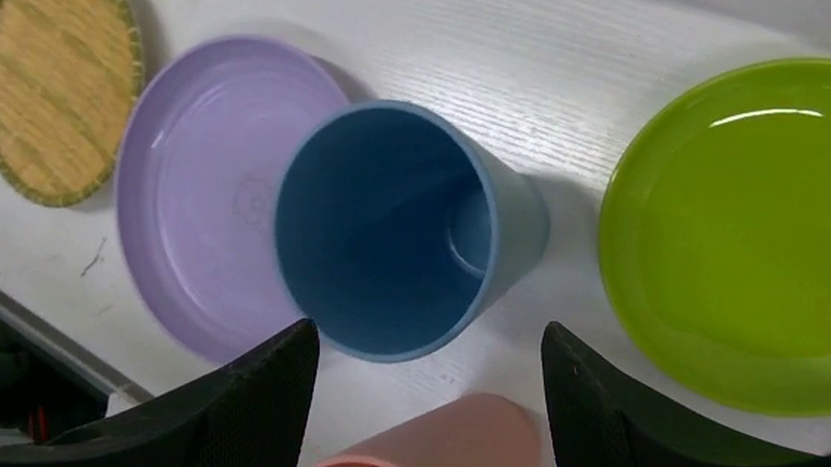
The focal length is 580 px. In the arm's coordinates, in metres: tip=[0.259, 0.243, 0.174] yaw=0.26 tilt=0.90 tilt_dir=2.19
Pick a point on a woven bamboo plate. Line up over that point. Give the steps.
Woven bamboo plate: pixel (59, 72)
Going straight down, the gripper lands at: (482, 314)
Gap right in the image ≈ -0.371 m
Gap up in the image ≈ 0.142 m
Image right, in the arm's axes = (cos(yaw), sin(yaw)) = (cos(0.26), sin(0.26)) = (0.966, 0.257)
Image up, in the arm's axes = (-sin(yaw), cos(yaw)) = (-0.257, 0.966)
Move = gap right · image right + gap up · image up = -0.371 · (0.966, 0.257) + 0.142 · (-0.257, 0.966) = (-0.395, 0.042) m
New position = tip + move = (0.259, 0.243) + (-0.395, 0.042) = (-0.136, 0.285) m
Distance to move = √((-0.395)² + 0.042²) = 0.397 m
Lined up to begin with (within 0.02 m)? 0.397 ≥ 0.02, so no
